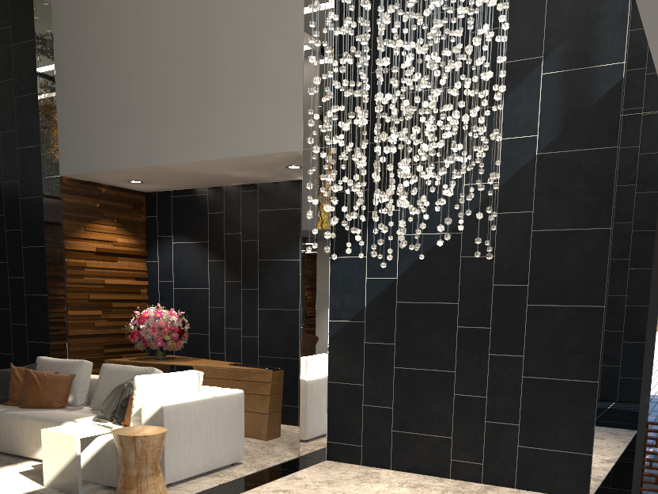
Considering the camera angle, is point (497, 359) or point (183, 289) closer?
point (497, 359)

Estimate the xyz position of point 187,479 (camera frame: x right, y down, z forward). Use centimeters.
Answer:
(-116, 187, 533)

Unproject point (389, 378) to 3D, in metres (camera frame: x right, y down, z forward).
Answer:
(0.53, 1.12, 5.85)

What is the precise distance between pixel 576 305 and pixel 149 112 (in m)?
4.65

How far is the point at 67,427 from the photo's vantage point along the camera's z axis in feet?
16.9

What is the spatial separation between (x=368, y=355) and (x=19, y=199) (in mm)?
4895

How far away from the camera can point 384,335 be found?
591 centimetres

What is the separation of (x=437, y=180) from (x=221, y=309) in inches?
158

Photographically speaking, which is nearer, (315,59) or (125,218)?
(315,59)

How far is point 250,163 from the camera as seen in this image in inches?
280

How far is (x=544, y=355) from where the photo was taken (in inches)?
205

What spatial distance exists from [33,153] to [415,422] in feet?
18.0

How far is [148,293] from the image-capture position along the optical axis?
9.05m

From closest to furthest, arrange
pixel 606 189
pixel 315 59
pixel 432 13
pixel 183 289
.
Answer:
pixel 315 59 → pixel 606 189 → pixel 432 13 → pixel 183 289

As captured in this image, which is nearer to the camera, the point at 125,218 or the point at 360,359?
the point at 360,359

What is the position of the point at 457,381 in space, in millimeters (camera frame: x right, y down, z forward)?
(1064, 1086, 5541)

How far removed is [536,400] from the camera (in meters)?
5.21

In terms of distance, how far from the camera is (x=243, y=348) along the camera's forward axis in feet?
27.0

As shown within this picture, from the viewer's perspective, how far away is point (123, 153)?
7561mm

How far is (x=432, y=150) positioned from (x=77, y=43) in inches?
197

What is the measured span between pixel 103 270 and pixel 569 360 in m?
5.69

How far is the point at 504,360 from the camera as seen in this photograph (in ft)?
17.6

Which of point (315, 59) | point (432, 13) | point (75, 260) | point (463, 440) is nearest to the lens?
point (315, 59)
